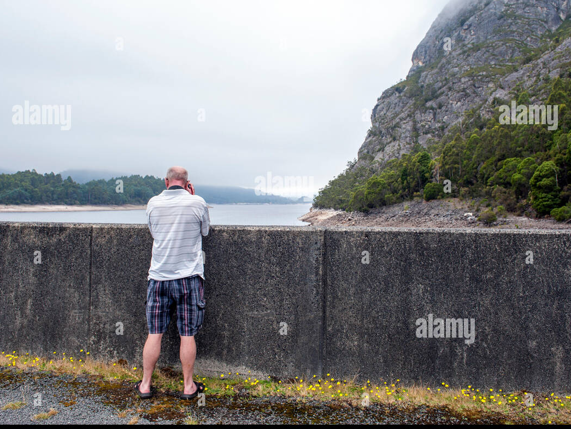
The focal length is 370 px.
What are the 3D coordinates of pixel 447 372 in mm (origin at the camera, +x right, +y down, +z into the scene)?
(1541, 1504, 3498)

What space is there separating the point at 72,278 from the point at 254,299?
2052mm

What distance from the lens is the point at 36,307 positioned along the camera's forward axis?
4057mm

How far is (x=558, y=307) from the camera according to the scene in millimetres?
3415

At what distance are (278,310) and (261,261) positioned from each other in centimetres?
52

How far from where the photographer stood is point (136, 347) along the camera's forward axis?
388 centimetres

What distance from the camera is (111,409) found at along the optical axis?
305 cm

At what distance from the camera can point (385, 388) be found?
11.3ft

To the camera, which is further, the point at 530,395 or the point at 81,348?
the point at 81,348

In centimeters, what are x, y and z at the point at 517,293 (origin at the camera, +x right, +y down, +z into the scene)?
(218, 74, 345)

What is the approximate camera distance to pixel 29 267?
13.4 ft

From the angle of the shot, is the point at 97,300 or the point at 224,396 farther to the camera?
the point at 97,300

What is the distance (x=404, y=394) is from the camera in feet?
11.2

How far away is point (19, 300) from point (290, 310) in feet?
10.1

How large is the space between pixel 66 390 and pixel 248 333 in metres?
1.72

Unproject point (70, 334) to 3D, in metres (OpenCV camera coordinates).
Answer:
(-2.35, 1.31, 3.99)

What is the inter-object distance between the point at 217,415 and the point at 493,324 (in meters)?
2.64

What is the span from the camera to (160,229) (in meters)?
3.38

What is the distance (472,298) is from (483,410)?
0.95 m

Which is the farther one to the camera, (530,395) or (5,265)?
(5,265)

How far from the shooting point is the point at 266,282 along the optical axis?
3.71m
